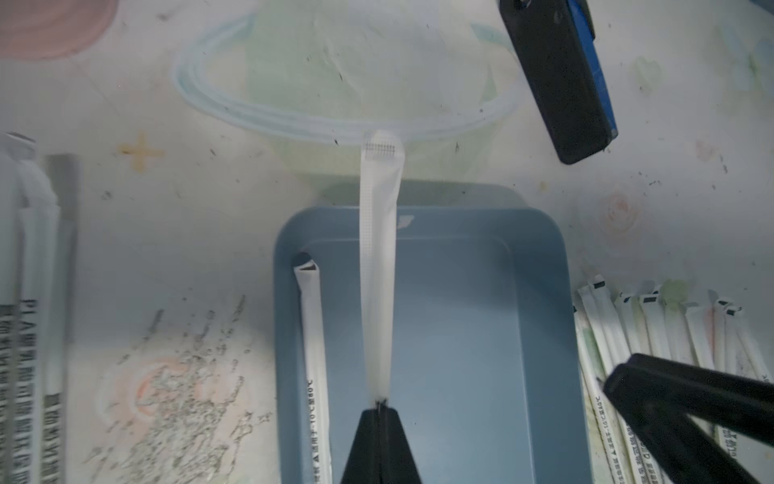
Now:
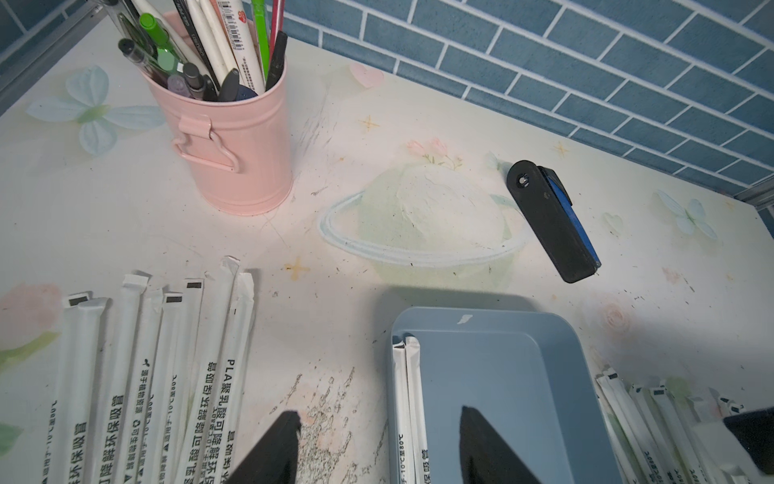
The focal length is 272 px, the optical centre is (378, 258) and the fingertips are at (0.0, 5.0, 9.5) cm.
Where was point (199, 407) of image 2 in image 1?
out of view
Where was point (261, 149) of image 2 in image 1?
out of view
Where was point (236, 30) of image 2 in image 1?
out of view
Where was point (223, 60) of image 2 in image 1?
out of view
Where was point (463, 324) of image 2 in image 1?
[404, 228]
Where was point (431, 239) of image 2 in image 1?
[369, 101]
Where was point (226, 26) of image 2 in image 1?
out of view
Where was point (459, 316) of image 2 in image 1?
[397, 218]
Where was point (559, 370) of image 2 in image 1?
[531, 283]
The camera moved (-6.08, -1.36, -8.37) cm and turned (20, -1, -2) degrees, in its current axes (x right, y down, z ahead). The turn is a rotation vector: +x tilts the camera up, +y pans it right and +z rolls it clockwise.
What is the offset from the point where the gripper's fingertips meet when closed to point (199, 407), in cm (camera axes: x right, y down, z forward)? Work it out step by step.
Match in image 1: out of view, so can't triangulate
Estimated depth: about 19.9 cm
Right of the camera: about -13.1 cm
Down from the camera: about 10.2 cm
From the fingertips = (right, down, depth) - fingertips = (-13.1, 10.2, 19.9) - (0.0, 5.0, 9.5) = (-13.1, 5.2, 10.4) cm
Would the fingertips close on that exact spot? no
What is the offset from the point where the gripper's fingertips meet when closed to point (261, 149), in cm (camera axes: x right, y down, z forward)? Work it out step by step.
Match in image 1: out of view, so can't triangulate
Estimated depth: about 21.2 cm
Right of the camera: about -9.1 cm
Down from the camera: about -8.0 cm
From the fingertips = (right, down, depth) - fingertips = (-9.1, -8.0, 21.2) - (0.0, 5.0, 9.5) = (-9.1, -13.0, 11.7) cm
Would the fingertips close on that exact spot? no
